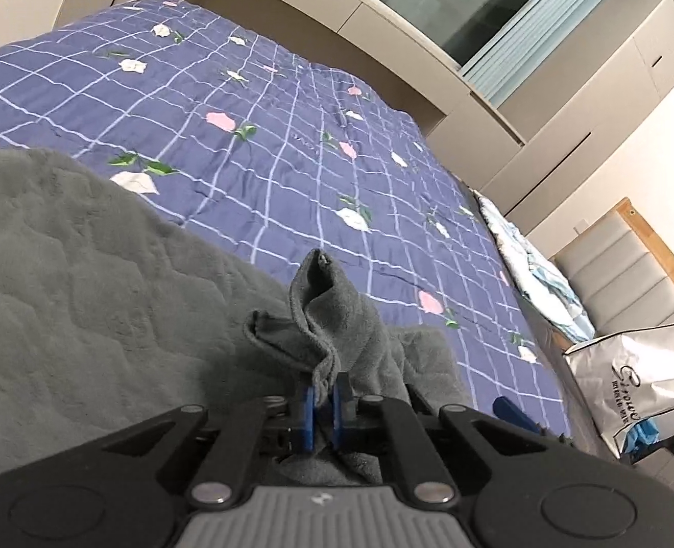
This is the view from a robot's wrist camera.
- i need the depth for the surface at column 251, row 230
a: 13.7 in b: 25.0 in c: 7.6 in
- a
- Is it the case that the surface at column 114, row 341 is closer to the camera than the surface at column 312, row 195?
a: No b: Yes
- b
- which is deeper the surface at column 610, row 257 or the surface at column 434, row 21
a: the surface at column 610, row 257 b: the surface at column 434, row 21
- b
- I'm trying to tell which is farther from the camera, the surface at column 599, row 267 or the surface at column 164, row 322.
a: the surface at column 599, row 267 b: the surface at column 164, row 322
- a
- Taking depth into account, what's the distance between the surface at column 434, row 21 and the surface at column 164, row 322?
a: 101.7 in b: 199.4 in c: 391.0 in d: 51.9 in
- a
